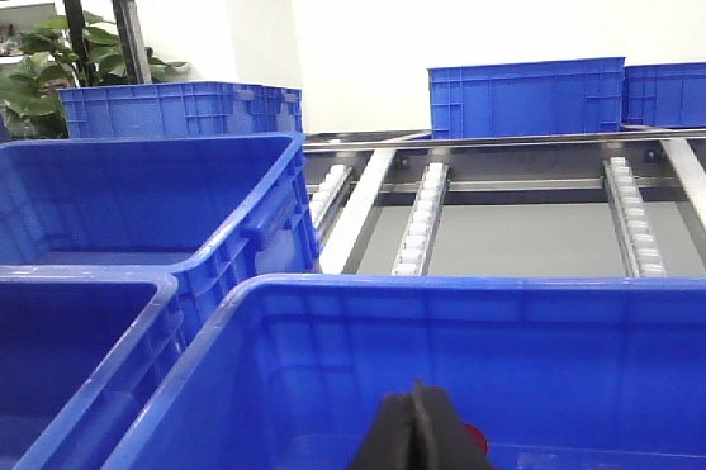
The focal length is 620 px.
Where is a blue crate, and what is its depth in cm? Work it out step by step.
Pixel: (553, 98)
Edge pixels: (430, 104), (622, 94)
Apparent size = √((622 − 430)² + (104 − 94)²) = 192 px
Actual size ≈ 40.3 cm
Distance from the camera = focal length × actual size ÷ apparent size = 620 × 40.3 ÷ 192 = 130.1 cm
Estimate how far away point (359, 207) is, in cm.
88.5
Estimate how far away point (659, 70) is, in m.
1.524
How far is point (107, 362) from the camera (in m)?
0.394
